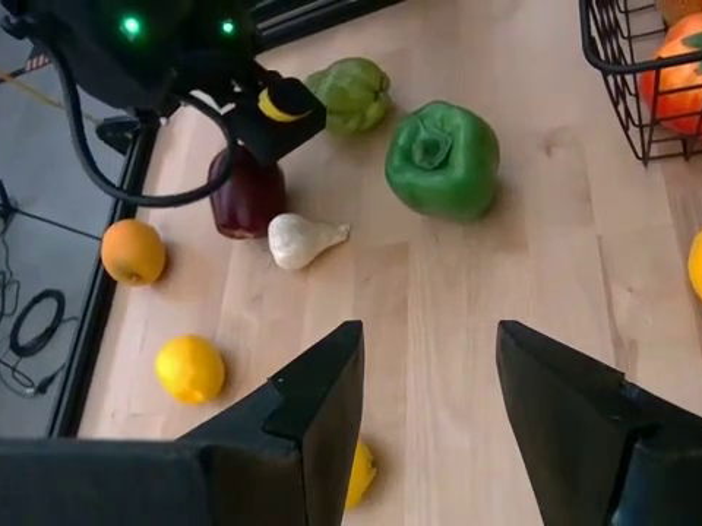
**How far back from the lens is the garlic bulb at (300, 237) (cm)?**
39.6 cm

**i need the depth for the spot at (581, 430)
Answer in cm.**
6.9 cm

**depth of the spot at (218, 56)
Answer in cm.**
32.1 cm

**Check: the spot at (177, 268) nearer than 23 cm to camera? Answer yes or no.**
no

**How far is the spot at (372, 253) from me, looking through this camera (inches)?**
15.7 in

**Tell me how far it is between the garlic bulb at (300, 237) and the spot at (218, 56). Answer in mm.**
146 mm

